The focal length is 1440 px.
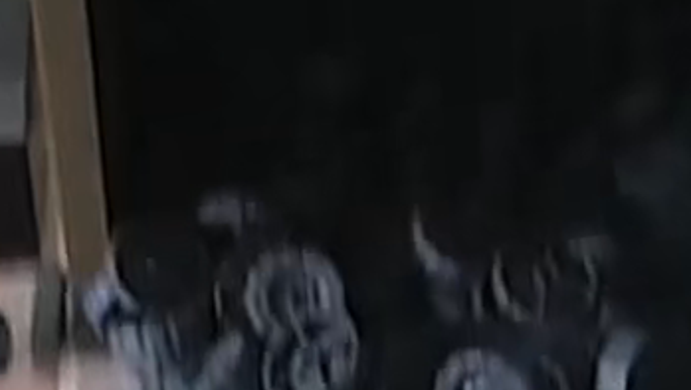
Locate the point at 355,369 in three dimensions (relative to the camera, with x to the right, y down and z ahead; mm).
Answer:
(4, 63, 519)

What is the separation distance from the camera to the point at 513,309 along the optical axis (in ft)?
1.80

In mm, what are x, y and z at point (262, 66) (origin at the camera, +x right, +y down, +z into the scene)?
(-38, -58, 658)

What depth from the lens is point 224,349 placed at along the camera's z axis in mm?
545

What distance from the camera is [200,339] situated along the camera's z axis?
55.9 cm

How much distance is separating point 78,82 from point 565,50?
0.844 feet

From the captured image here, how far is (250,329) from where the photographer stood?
1.811 feet

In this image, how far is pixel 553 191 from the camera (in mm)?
635

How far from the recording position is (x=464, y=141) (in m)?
0.65

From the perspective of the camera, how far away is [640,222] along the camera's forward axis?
24.45 inches

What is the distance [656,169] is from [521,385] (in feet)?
0.55

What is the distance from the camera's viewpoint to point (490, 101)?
0.66 metres

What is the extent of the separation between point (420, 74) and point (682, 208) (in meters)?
0.13

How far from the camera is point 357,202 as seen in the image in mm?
617

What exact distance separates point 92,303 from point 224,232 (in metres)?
0.06

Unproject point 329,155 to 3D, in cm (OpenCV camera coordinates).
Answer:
(-0.7, -1.7, 63.4)
